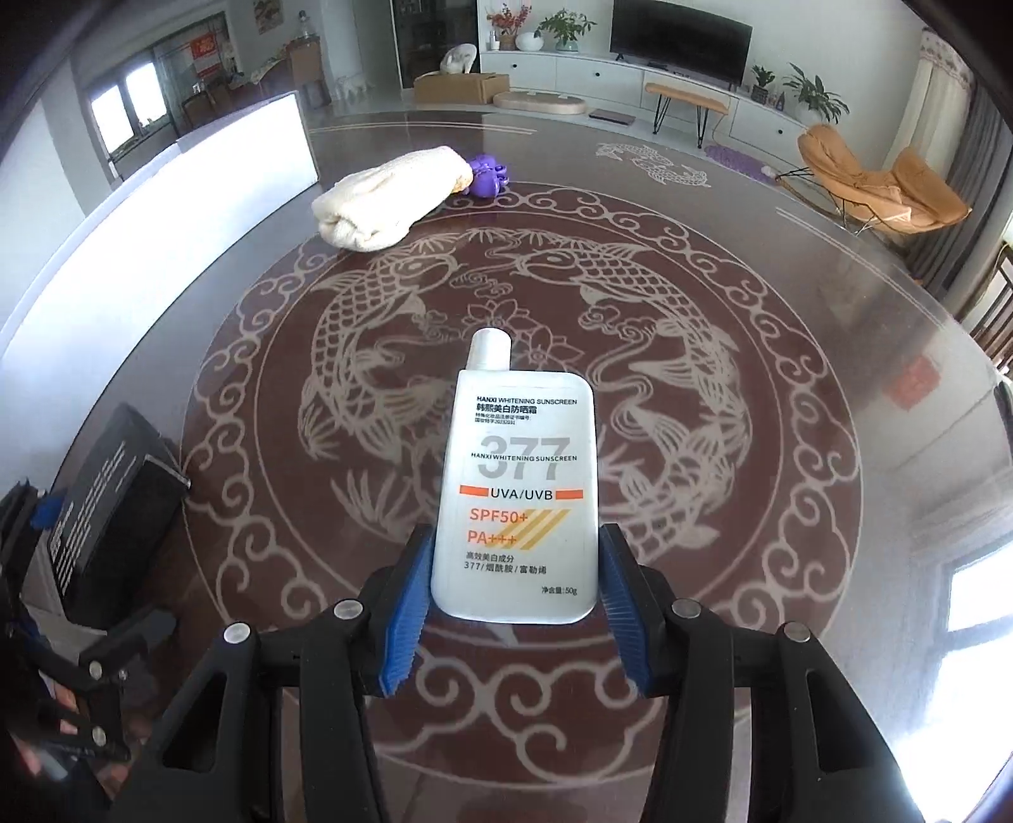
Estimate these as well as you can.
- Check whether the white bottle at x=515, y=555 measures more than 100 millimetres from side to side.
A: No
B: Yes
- A
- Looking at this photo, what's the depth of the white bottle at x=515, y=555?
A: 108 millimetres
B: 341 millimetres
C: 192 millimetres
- A
